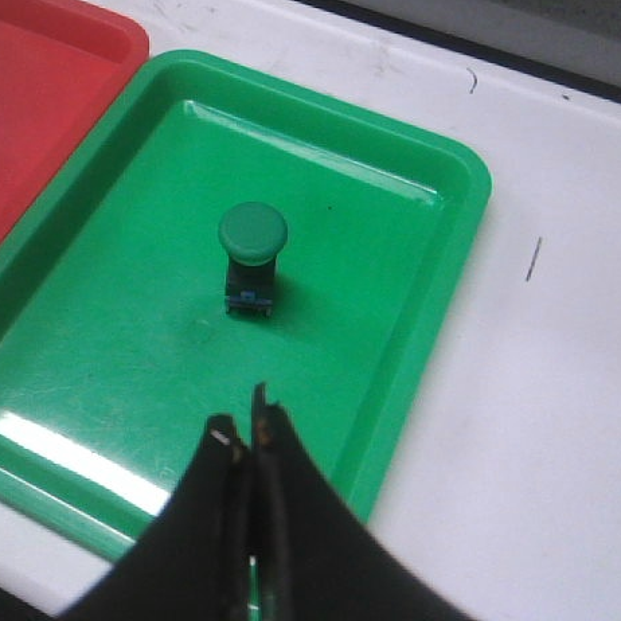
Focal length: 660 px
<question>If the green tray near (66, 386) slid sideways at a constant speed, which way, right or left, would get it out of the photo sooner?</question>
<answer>left</answer>
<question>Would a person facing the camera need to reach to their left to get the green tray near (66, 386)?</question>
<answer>no</answer>
